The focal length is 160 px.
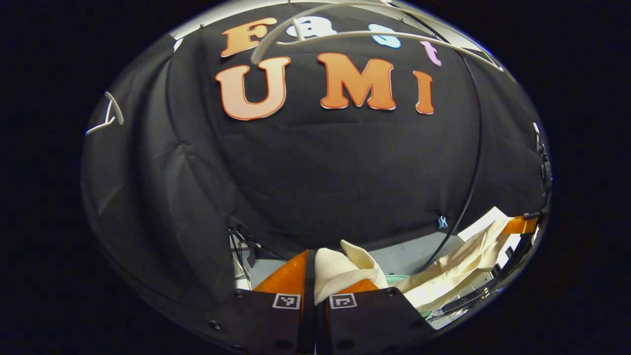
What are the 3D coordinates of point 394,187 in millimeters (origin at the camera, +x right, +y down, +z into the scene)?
(424, 48, 771)

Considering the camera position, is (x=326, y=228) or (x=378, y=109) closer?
(x=378, y=109)

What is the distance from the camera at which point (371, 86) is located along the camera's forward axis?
518 mm

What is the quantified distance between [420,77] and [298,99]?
24.27 inches

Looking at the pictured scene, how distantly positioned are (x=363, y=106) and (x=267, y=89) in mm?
393

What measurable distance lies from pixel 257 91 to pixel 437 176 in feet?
3.486

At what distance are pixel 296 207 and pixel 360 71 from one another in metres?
0.806

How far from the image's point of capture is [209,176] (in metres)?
0.640

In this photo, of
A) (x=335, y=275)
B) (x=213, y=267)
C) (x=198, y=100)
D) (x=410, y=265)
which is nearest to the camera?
(x=335, y=275)

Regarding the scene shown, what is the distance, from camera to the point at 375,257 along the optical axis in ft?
3.315

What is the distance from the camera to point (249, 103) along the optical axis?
20.49 inches

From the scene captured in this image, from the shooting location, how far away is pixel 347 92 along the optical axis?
53.3 centimetres

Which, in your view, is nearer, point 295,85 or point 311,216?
point 295,85

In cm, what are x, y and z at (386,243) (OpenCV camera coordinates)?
(54.5, 55.4, 102.2)

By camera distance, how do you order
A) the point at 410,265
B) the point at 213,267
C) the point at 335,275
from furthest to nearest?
the point at 410,265, the point at 213,267, the point at 335,275

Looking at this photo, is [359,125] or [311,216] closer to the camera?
[359,125]

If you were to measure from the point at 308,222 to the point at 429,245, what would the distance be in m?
1.104

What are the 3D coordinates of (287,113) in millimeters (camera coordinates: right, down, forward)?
(-109, -298, 570)

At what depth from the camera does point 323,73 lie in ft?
1.590

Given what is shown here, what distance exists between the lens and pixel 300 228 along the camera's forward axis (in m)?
0.903

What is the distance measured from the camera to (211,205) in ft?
2.150

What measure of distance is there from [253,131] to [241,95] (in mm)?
187

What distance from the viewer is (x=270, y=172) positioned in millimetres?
706
